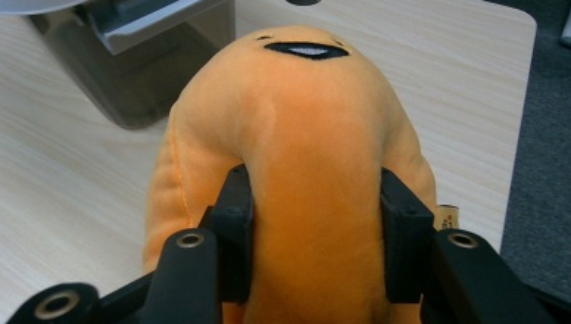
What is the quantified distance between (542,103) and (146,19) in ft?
4.61

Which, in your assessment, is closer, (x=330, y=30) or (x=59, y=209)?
(x=59, y=209)

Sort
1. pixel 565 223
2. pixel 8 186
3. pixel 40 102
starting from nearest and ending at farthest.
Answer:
pixel 8 186
pixel 40 102
pixel 565 223

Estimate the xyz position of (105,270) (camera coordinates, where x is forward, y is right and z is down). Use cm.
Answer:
(20.8, -12.0, 7.2)

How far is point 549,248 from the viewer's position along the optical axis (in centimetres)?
87.4

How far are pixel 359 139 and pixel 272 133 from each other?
21 millimetres

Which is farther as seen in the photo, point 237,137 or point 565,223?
point 565,223

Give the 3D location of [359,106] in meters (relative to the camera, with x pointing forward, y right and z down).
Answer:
(0.080, 0.019, -0.014)

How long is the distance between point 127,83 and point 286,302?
20.9cm

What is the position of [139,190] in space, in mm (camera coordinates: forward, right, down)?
(239, -110, 22)

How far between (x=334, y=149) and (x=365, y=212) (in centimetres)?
1.7

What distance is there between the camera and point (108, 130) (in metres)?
0.27

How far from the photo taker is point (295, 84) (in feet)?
0.26

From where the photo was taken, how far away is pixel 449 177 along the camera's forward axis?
0.25 metres

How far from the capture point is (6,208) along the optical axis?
0.23m

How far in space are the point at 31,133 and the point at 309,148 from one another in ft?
0.97

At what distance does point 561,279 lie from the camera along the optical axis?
0.83 m

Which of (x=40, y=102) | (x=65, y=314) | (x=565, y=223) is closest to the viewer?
(x=65, y=314)

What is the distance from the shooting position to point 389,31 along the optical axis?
345 mm

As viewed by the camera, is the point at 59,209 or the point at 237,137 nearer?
the point at 237,137

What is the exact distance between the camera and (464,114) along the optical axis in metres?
0.28

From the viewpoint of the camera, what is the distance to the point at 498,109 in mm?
285

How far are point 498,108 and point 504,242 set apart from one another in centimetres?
77.4
